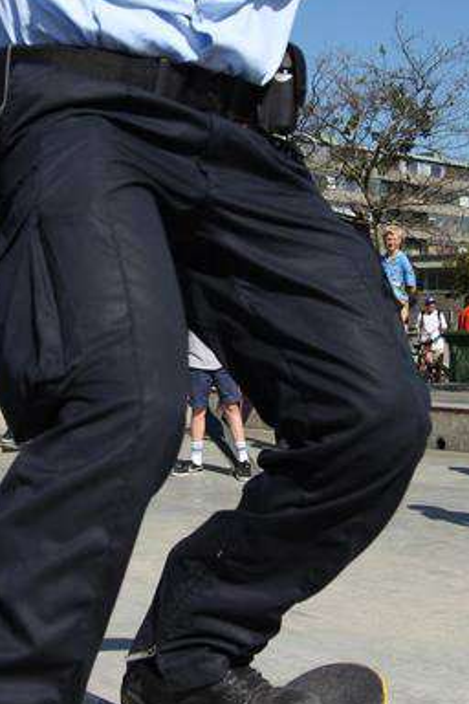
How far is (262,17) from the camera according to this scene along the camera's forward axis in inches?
86.6

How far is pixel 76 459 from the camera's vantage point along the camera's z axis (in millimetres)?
1839

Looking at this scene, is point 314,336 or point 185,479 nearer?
point 314,336

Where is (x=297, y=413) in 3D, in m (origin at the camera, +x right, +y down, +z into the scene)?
(0.11, 0.10, 2.13)

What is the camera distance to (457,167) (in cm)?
3062

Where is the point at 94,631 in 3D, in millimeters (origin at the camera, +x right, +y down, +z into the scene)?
(-206, 412, 1876)

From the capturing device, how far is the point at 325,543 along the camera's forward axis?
2.18 meters

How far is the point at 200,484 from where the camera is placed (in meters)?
9.89

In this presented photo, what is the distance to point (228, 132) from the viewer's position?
6.89 feet

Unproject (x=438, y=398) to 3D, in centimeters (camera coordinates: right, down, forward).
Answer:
(297, 68, 1830)

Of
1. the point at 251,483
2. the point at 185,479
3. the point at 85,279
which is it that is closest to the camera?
the point at 85,279

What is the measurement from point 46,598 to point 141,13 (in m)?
0.93

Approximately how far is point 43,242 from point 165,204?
9.7 inches

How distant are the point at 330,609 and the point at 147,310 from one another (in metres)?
3.84

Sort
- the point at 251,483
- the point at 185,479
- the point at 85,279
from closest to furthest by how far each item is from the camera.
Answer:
the point at 85,279
the point at 251,483
the point at 185,479

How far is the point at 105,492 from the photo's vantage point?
6.06 ft

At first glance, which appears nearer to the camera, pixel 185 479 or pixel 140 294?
pixel 140 294

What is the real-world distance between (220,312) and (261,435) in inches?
481

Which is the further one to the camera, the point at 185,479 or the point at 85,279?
the point at 185,479

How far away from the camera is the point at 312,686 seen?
7.80ft

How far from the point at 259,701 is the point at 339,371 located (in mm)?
607

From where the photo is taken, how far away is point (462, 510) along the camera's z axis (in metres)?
8.85

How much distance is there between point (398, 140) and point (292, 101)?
26801mm
